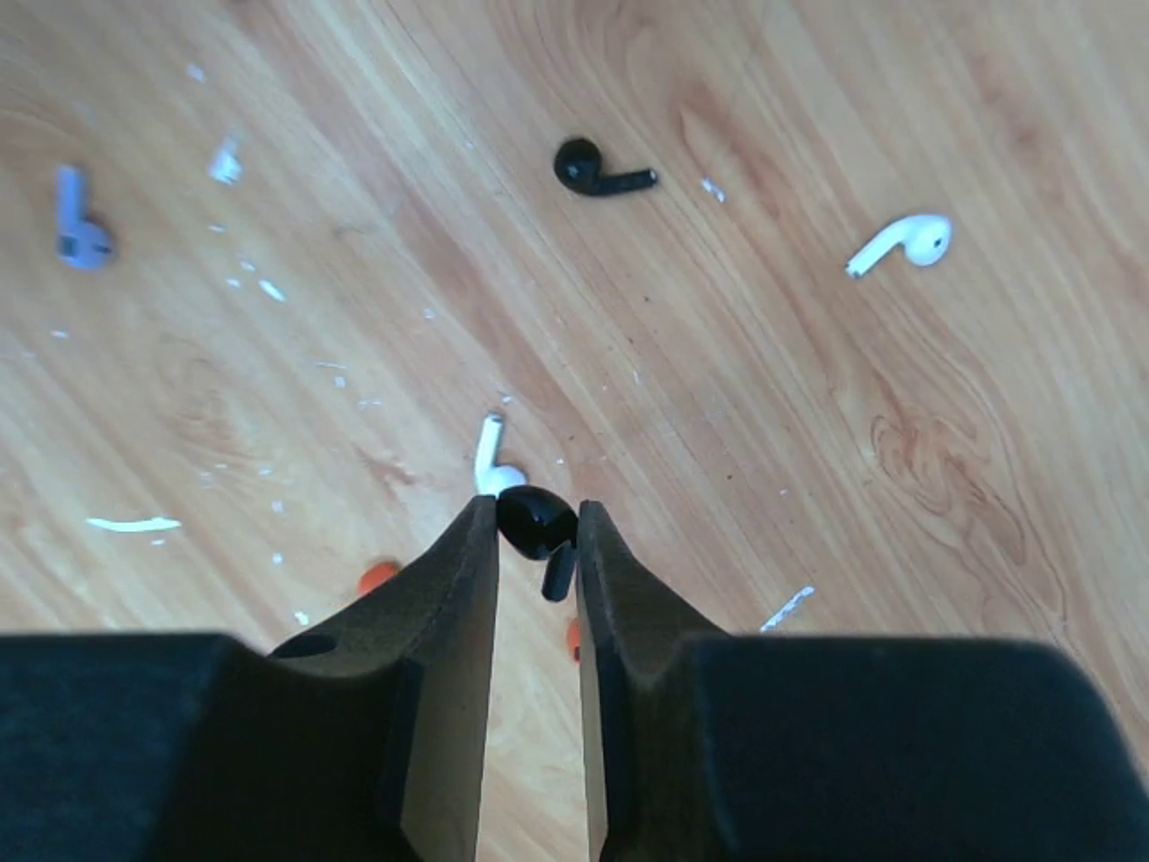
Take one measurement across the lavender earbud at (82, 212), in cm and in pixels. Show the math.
Actual size ≈ 3.4 cm
Opposite edges: (79, 168), (87, 270)
Size in the image = √((87 − 79)² + (270 − 168)²) = 102 px
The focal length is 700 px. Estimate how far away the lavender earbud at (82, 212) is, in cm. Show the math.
Distance = focal length × actual size / size in the image = 700 × 3.4 / 102 = 23.3 cm
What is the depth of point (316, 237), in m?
0.23
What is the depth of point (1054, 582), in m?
0.26
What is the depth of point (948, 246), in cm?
23.0
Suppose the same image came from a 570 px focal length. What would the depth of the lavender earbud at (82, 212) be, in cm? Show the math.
Distance = focal length × actual size / size in the image = 570 × 3.4 / 102 = 19.0 cm
